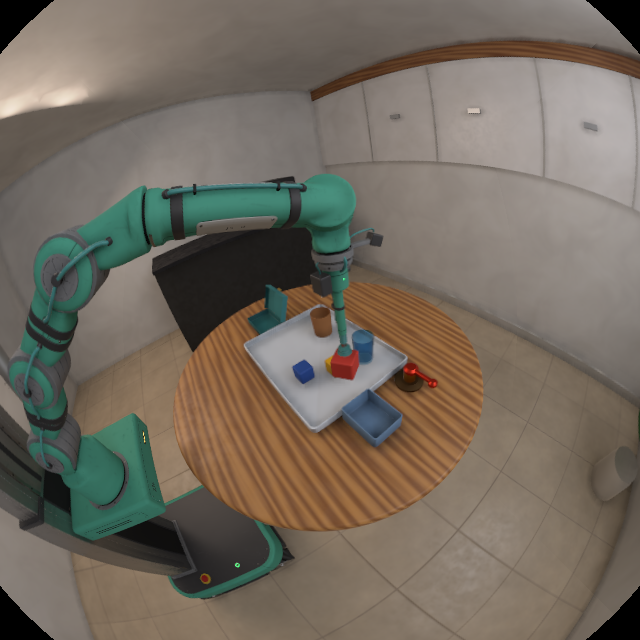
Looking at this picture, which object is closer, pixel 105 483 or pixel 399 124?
pixel 105 483

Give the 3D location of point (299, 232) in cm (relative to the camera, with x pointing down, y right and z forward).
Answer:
(-85.4, -20.0, 234.3)

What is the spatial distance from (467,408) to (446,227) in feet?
6.170

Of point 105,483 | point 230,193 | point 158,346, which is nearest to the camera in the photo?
point 230,193

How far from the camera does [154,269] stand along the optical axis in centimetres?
164.0

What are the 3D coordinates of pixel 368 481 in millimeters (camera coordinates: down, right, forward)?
(373, 112, 489)

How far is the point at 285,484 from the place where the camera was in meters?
0.508

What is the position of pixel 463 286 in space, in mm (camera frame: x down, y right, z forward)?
(-315, 1350, 2082)

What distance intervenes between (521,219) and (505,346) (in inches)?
39.49

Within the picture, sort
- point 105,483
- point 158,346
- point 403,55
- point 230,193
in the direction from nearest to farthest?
point 230,193 < point 105,483 < point 403,55 < point 158,346

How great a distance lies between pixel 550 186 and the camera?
1.016 m

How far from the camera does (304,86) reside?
1970 mm

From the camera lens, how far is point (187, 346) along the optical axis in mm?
2254

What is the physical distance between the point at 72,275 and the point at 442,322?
1055 millimetres

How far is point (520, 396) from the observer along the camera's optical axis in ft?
4.081

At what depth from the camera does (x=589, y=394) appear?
3.341ft

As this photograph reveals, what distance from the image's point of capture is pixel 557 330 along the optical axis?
4.555 ft

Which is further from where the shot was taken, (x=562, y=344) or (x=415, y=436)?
(x=562, y=344)

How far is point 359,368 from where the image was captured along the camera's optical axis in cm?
78.2

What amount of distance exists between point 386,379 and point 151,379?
215.5 centimetres

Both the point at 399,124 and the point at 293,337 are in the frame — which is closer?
the point at 293,337

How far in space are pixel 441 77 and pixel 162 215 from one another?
2277mm

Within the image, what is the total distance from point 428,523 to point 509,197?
213.6cm
